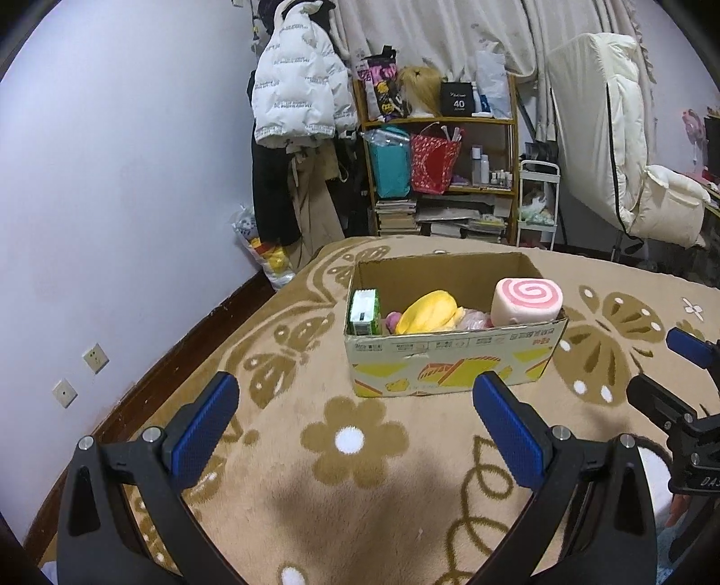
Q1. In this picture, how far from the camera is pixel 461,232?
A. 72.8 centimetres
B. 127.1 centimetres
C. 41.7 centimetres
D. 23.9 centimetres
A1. B

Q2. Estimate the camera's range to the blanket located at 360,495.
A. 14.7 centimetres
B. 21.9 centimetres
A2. B

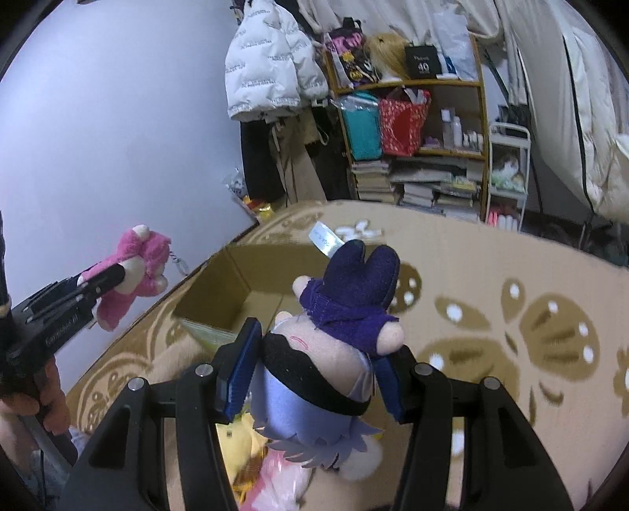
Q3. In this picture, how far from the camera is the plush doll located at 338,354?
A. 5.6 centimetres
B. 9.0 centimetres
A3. B

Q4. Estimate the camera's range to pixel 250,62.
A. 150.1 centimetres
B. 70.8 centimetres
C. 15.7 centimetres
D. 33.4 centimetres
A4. B

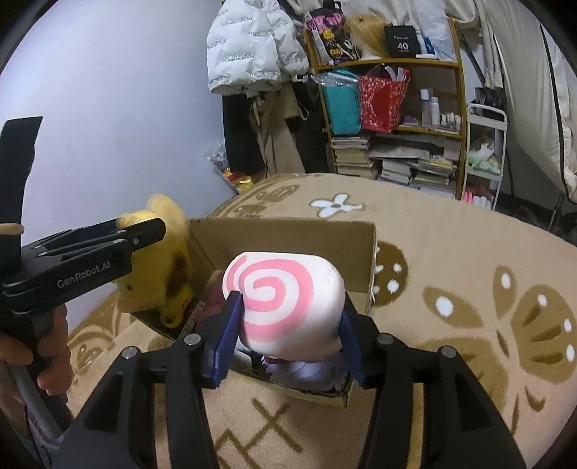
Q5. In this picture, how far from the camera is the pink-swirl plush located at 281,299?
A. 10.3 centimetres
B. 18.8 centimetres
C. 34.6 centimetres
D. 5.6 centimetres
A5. A

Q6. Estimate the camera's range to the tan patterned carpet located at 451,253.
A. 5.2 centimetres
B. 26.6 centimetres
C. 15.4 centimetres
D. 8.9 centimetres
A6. B

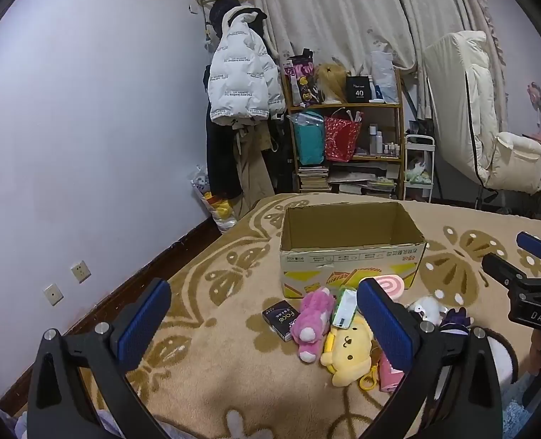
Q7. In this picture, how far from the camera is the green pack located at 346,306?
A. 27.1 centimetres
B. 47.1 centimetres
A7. A

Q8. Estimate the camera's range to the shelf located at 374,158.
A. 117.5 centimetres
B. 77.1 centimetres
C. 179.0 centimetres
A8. A

